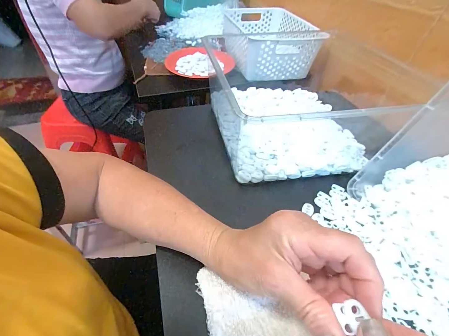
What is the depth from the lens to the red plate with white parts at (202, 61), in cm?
65.4
